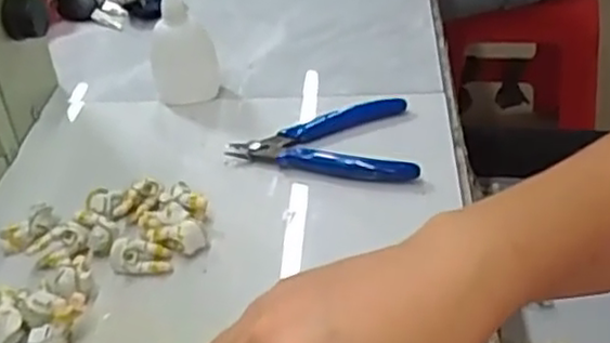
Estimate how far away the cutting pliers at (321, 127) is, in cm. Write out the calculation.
Edges: (225, 149), (406, 110)
Real span across the line of sight ≈ 12.6 cm
Apparent span = √((406 - 225)² + (149 - 110)²) = 185 px
Focal length ≈ 740 px
Depth = focal length · real span / apparent span = 740 · 12.6 / 185 = 50.4 cm
